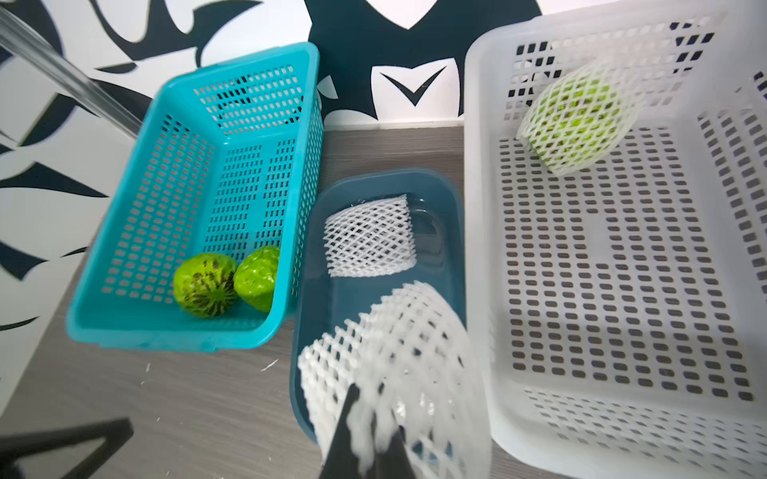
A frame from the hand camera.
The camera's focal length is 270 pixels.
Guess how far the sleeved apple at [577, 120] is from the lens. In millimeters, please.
It's 251 millimeters away.
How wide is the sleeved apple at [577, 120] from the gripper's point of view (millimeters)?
That'd be about 81 millimeters.
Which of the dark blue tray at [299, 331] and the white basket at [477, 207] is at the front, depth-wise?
It looks like the white basket is nearer.
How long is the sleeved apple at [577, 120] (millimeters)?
Around 120 millimeters long.
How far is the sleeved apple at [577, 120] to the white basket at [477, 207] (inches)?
approx 5.8 inches
